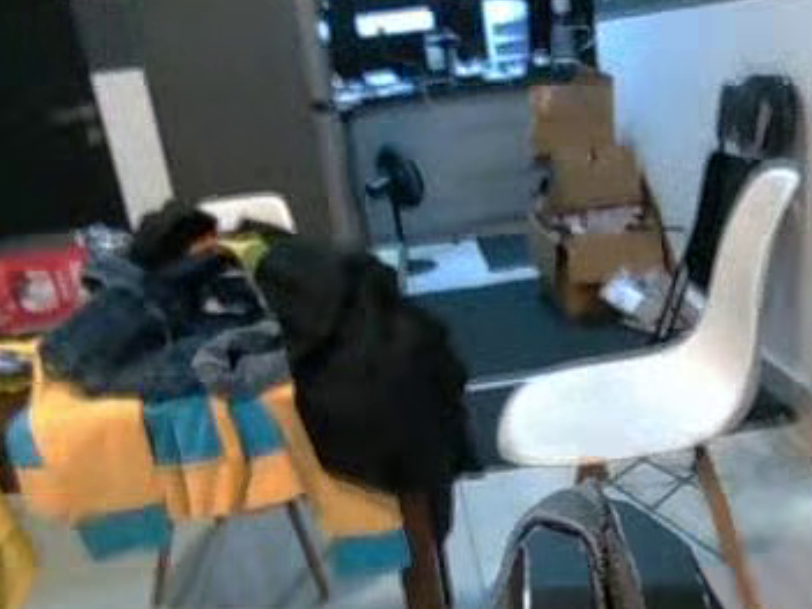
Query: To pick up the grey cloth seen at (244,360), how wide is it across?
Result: Around 0.088 meters.
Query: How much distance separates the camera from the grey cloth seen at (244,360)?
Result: Around 0.932 meters.
